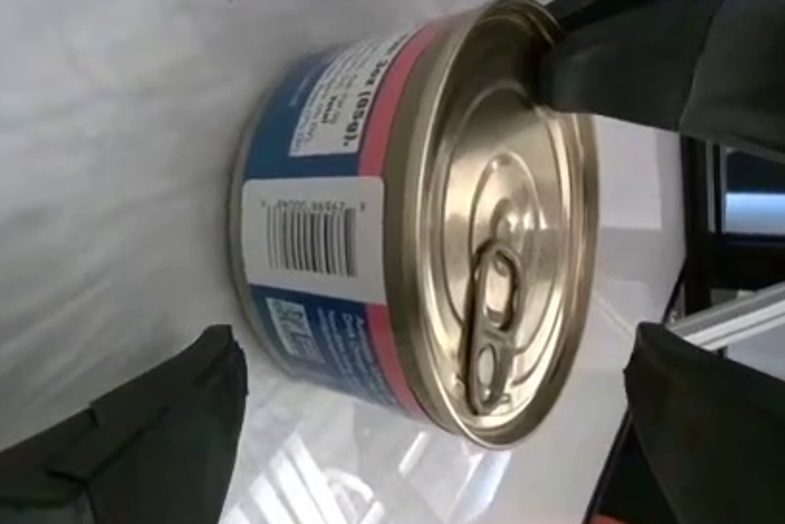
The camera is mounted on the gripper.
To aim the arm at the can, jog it 0.5cm to the left and 2.9cm up.
